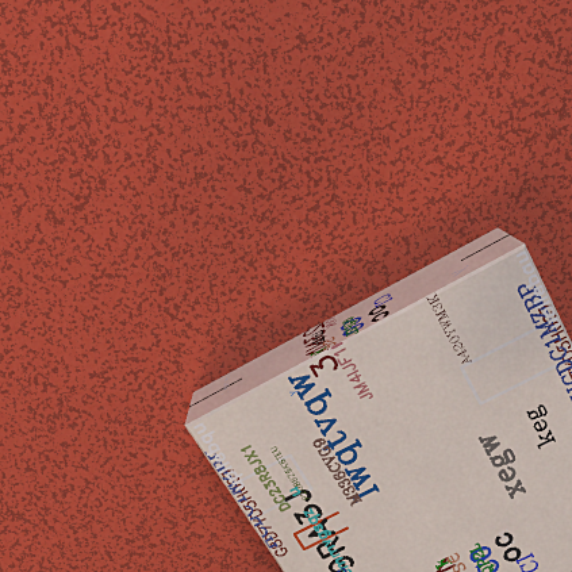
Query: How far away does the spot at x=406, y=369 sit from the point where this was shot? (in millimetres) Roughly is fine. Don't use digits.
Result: One hundred ninety-one millimetres
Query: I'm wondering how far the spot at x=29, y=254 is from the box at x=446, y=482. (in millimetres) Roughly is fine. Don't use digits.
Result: One hundred thirty-eight millimetres
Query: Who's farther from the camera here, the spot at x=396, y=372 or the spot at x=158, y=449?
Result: The spot at x=158, y=449
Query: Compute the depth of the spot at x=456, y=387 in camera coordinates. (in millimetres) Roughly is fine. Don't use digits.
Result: One hundred ninety-two millimetres
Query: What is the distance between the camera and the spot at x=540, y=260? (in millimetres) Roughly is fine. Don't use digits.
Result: Two hundred nine millimetres
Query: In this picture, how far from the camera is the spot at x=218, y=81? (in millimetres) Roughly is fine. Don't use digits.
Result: One hundred ninety-four millimetres
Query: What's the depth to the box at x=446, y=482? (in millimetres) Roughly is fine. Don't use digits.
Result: Two hundred millimetres
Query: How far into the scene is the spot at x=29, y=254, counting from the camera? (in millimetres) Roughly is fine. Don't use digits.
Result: Two hundred five millimetres
